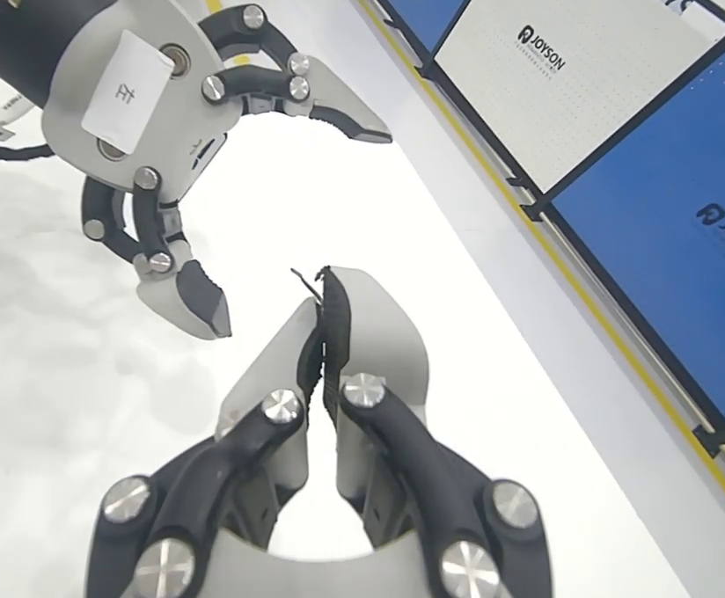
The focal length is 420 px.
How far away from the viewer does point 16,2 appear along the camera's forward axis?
4.85 inches

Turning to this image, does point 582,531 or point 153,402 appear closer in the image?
point 153,402

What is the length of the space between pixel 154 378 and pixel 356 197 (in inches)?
13.40

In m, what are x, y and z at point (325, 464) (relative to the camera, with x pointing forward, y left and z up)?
(0.295, 0.027, -0.124)

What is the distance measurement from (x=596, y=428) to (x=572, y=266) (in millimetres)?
936

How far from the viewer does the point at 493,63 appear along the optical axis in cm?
251.1

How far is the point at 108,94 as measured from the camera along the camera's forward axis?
138 millimetres

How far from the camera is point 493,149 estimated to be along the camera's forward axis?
256.4 centimetres

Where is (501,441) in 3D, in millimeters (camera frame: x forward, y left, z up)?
(405, -138, -141)

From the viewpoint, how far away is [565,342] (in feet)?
6.01

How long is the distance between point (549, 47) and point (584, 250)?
1.13 metres

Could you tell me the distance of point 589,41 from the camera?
213.9 centimetres

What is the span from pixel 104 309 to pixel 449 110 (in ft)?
9.02

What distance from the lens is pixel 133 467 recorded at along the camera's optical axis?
0.744 ft

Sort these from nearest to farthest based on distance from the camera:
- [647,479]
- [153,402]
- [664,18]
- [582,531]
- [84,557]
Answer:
[84,557]
[153,402]
[582,531]
[647,479]
[664,18]

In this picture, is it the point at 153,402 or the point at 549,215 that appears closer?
the point at 153,402

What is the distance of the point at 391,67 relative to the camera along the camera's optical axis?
2559 mm

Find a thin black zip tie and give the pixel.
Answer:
(303, 280)
